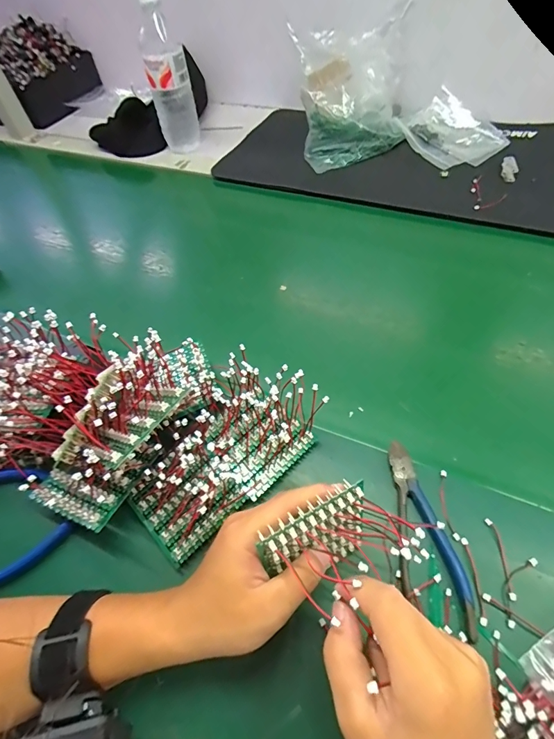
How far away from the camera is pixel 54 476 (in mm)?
350

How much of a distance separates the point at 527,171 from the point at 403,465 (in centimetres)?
58.0

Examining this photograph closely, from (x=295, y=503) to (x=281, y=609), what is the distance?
6.3cm

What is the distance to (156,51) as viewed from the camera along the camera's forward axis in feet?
2.178

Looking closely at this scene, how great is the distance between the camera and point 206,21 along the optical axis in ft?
2.531

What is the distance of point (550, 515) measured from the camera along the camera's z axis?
12.63 inches

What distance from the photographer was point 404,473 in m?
0.335

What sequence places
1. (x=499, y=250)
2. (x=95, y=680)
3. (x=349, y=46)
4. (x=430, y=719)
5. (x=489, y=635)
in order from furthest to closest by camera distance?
1. (x=349, y=46)
2. (x=499, y=250)
3. (x=489, y=635)
4. (x=95, y=680)
5. (x=430, y=719)

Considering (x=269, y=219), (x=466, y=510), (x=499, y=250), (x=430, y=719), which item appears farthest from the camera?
(x=269, y=219)

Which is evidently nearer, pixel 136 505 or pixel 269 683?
pixel 269 683

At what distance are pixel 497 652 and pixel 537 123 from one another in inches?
32.76

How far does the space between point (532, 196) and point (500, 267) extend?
0.741 ft

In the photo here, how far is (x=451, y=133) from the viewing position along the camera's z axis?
708mm

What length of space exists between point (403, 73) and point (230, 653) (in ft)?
2.962

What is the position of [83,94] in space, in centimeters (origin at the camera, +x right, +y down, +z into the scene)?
(-46.0, -65.5, 92.6)

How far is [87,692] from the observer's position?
9.54 inches

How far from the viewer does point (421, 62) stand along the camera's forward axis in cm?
69.9

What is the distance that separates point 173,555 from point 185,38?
91.3 cm

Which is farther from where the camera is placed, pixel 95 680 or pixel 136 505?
pixel 136 505

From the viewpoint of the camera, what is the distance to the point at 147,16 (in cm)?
63.0

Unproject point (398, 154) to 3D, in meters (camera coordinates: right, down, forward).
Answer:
(0.214, -0.380, 0.689)

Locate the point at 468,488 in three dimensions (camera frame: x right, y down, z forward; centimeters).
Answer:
(16.5, 10.2, 33.4)

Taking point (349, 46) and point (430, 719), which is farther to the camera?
point (349, 46)
